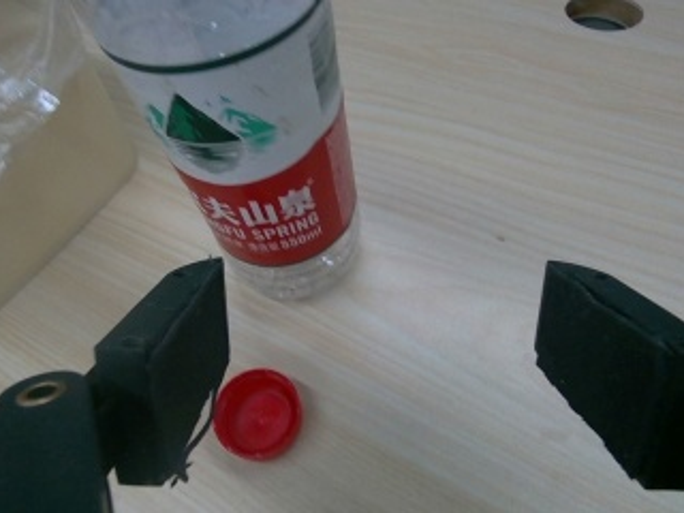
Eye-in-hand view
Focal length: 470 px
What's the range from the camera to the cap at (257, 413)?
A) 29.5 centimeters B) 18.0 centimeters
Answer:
B
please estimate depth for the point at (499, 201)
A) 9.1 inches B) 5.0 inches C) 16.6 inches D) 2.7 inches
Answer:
A
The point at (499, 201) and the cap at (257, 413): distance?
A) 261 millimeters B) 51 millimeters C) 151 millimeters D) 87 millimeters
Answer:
C
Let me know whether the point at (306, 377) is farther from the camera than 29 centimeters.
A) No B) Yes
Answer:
A
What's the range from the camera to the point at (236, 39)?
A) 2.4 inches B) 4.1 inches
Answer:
B
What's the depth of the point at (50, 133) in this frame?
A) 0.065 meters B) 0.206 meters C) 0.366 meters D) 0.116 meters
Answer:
B
